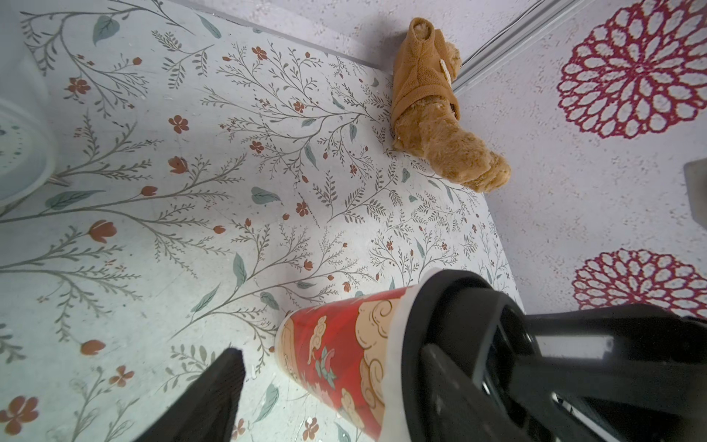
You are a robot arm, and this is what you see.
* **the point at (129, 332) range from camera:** 15.7 cm
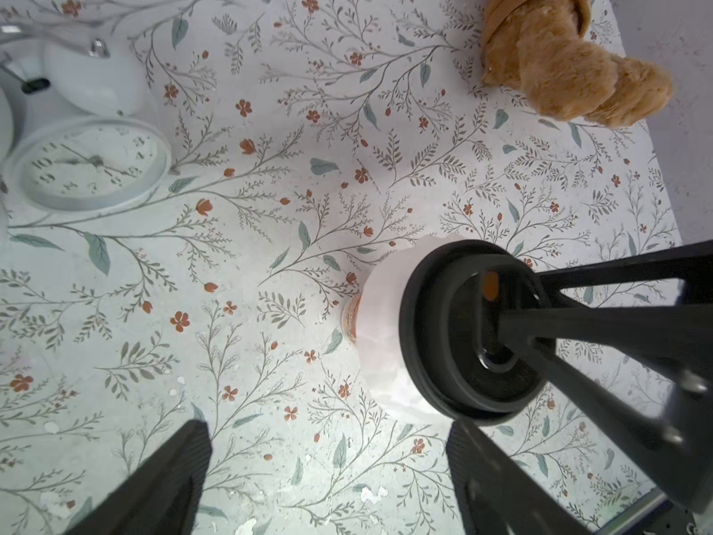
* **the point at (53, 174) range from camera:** 19.5 cm
